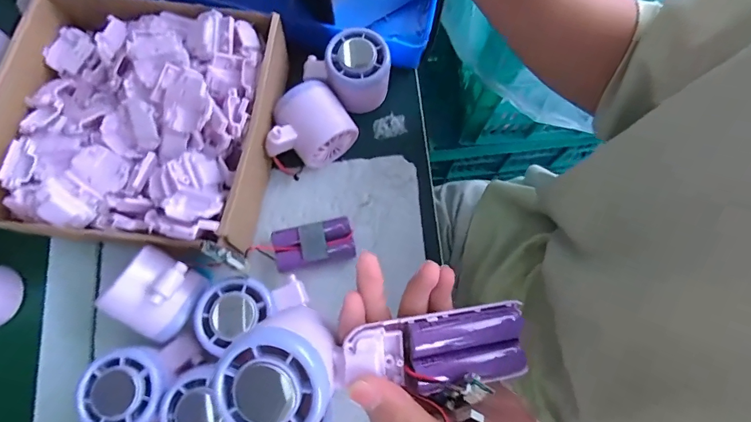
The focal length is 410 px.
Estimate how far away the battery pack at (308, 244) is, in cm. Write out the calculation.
Edges: (274, 252), (353, 235)
True size ≈ 6.8 cm
Apparent size = √((353 - 274)² + (252 - 235)²) = 81 px
Depth = focal length · true size / apparent size = 410 · 6.8 / 81 = 34.4 cm
